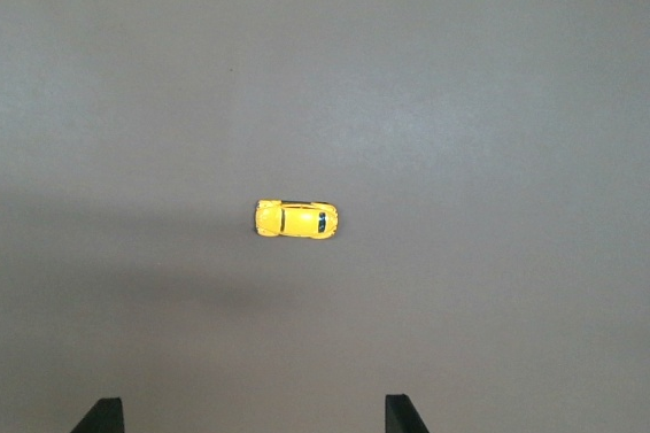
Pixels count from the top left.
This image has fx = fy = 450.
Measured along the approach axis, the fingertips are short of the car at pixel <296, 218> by 0.412 metres.
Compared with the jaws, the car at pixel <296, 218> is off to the right.
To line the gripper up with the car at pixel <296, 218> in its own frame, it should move 0.029 metres to the right and 0.040 metres up.
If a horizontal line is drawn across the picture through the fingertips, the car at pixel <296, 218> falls above it.
